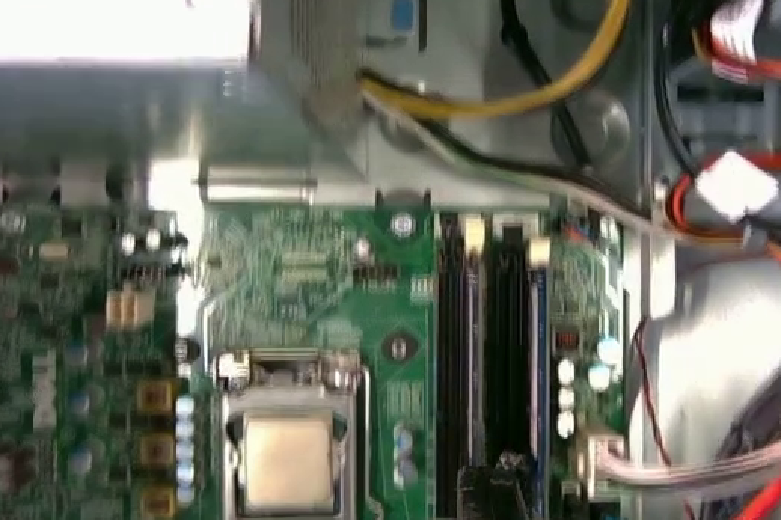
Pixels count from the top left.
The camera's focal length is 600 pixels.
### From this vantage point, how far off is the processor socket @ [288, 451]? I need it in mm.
202 mm

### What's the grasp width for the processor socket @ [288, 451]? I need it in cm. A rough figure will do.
3 cm

